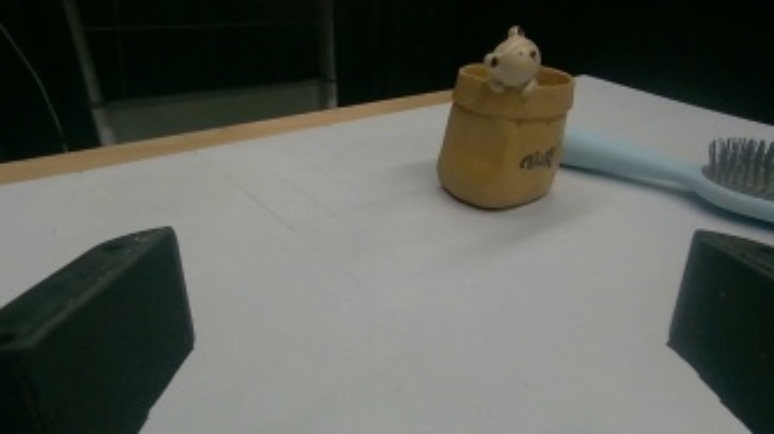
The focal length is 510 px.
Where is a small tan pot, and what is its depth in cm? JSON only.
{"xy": [502, 136], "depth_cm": 30.5}
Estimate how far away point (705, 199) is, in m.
0.352
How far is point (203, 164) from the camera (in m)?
0.370
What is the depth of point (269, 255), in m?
0.273
